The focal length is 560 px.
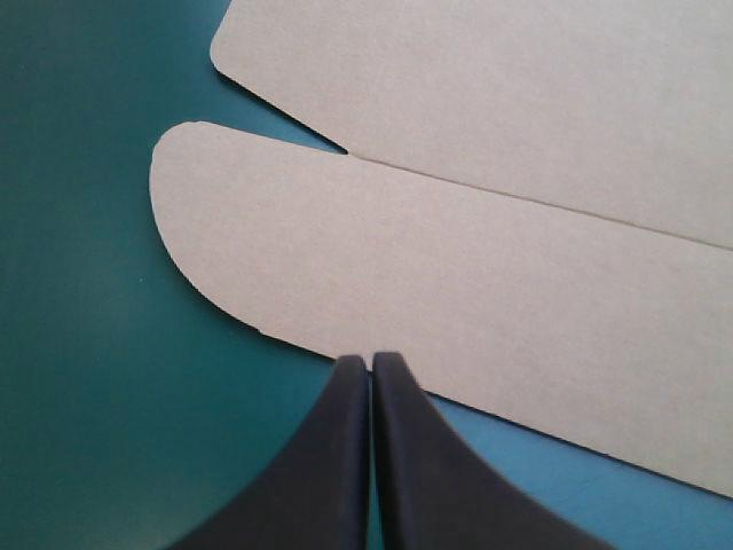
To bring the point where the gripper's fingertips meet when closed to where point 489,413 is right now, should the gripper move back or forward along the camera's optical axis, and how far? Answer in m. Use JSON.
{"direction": "forward", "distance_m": 0.096}

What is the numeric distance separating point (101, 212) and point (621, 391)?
24.3cm

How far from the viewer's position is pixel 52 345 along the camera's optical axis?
0.825 feet

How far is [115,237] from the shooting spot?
27.1cm

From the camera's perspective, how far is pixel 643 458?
206 millimetres

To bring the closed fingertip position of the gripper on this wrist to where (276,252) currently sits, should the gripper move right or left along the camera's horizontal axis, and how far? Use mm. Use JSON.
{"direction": "left", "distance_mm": 40}

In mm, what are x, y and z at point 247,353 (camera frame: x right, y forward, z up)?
(-48, 240, -45)

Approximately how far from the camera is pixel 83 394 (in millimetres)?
240

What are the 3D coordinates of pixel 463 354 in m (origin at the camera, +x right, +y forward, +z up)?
(0.041, 0.228, -0.043)

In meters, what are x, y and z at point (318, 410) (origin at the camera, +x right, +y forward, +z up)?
(-0.007, 0.092, -0.027)

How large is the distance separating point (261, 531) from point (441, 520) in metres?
0.019

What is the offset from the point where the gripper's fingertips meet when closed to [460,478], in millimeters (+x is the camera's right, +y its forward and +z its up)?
(11, -47, 2)

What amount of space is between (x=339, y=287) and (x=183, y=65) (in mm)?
160

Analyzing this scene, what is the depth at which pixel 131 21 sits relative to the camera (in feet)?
1.079

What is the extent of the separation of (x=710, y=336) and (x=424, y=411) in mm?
177

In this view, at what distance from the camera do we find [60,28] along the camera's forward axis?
33.3cm

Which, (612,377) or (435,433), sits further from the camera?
(612,377)

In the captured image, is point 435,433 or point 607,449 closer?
point 435,433

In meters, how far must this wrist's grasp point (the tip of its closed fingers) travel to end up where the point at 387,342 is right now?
0.109

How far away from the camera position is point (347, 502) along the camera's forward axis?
6.8 centimetres

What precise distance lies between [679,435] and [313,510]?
0.191 metres

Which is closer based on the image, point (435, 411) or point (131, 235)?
point (435, 411)

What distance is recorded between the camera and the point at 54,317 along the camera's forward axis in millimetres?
257

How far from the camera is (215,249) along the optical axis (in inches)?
10.22
